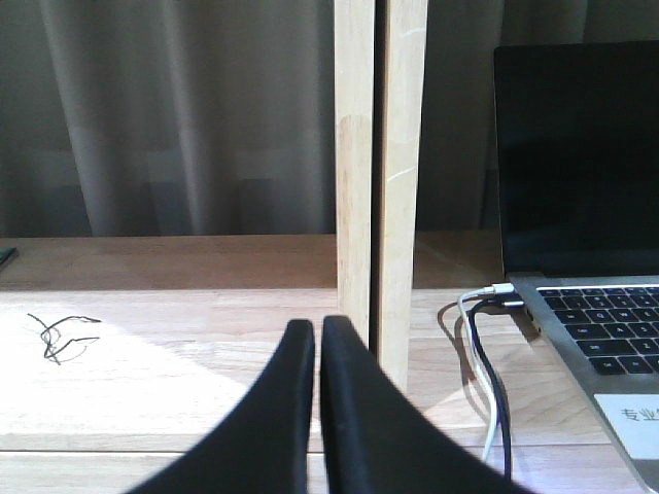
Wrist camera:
From the lens, the surface at (405, 348) is about 0.306 m away.
The estimated distance from the surface at (405, 348) to the surface at (498, 255) is 0.275 m.
The distance separating the surface at (186, 73) and the surface at (645, 95) is roughly 0.479 m.
The actual distance between the surface at (415, 36) and the surface at (509, 249) is close to 0.296 m.
